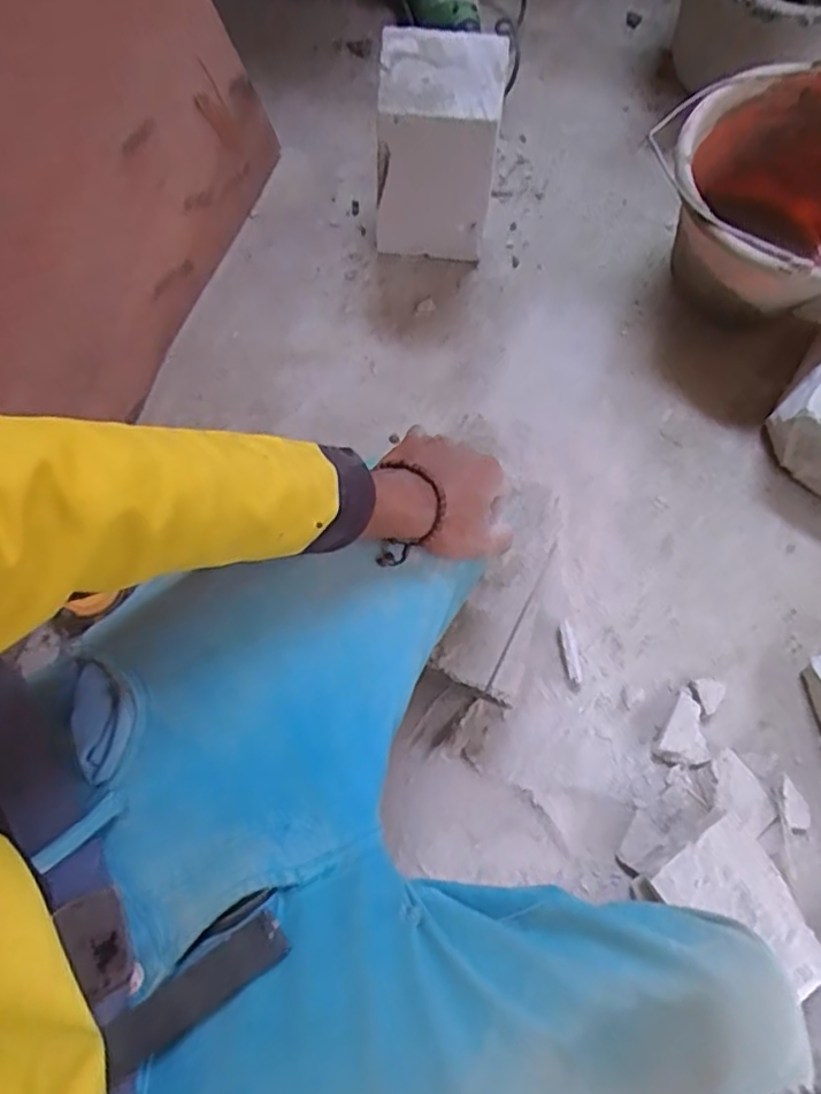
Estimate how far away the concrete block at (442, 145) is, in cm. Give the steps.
Edge pixels: (449, 31), (430, 258)
Physical span: about 24.9 cm
Apparent span = sqrt((449 - 430)^2 + (258 - 31)^2) = 228 px
Focal length: about 710 px
Distance from the camera = focal length * physical span / apparent span = 710 * 24.9 / 228 = 77.5 cm
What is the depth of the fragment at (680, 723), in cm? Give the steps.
Edge pixels: (684, 687), (684, 765)
Physical span: about 7.8 cm
Apparent span = 765 - 687 = 78 px
Distance from the camera = focal length * physical span / apparent span = 710 * 7.8 / 78 = 71.0 cm
